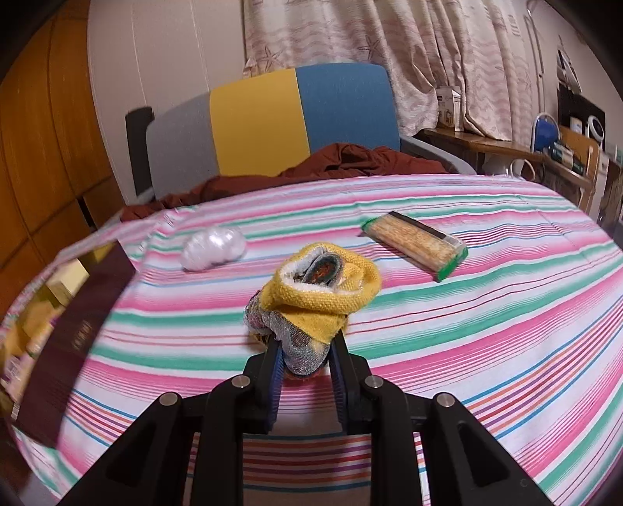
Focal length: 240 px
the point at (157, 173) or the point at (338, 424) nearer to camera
The point at (338, 424).
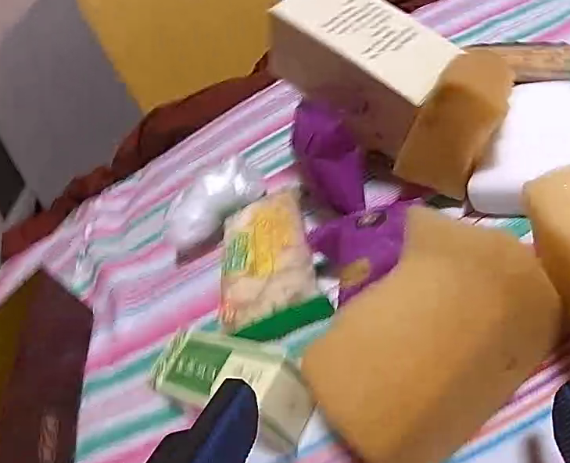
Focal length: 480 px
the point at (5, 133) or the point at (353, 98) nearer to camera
The point at (353, 98).
